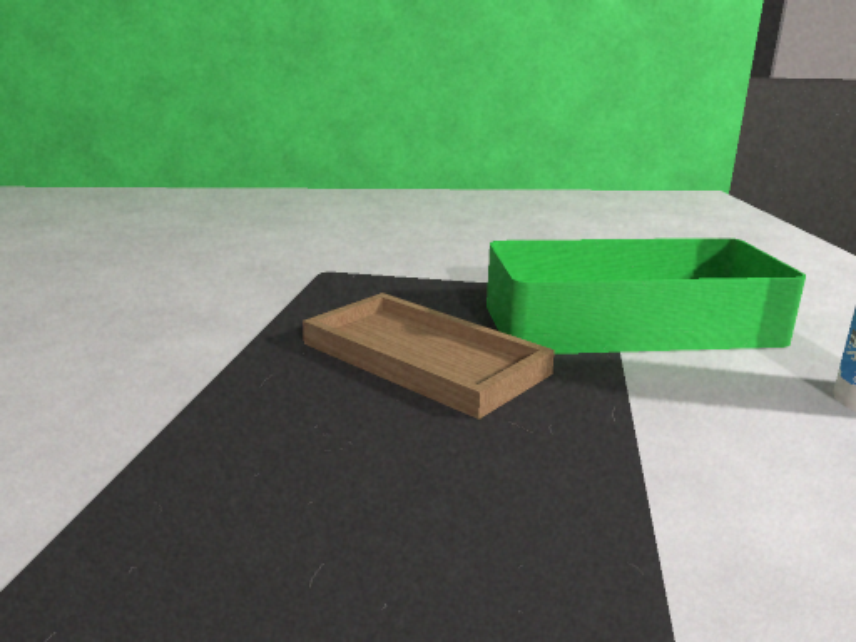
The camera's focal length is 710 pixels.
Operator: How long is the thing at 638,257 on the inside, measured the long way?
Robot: ~7.9 inches
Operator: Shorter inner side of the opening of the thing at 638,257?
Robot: ~3.8 inches
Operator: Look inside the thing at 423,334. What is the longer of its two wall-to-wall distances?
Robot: ~5.5 inches
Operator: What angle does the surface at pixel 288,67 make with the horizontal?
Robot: ~90°
